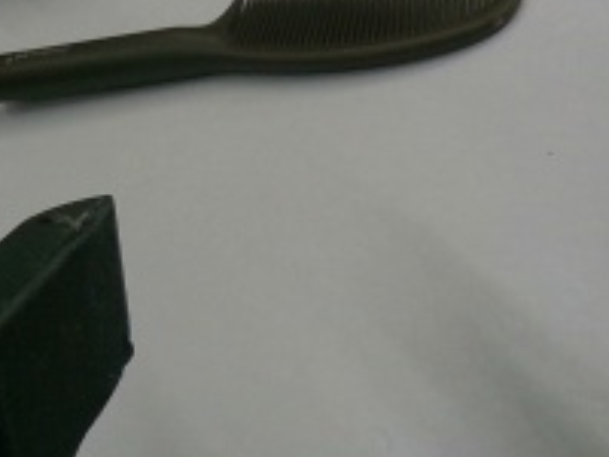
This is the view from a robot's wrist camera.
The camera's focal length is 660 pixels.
Q: If I'm looking through this camera, how far away is the comb at (269, 38)? I need it in cm. Answer in JSON.
A: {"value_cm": 23.1}
Q: Looking at this photo, would you say point (595, 53) is nearer to the camera than point (567, 443)? Answer in JSON.
A: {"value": false}
Q: Give an estimate of the distance between the comb at (269, 38) and point (226, 431). I need it in cm. Answer in JSON.
A: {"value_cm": 13.5}
Q: Give me the depth of point (226, 431). I need it in cm. Answer in JSON.
A: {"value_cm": 16.1}
Q: How far into the scene is point (449, 412), counting from the camera? I need it in cm. Answer in JSON.
A: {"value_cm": 14.3}
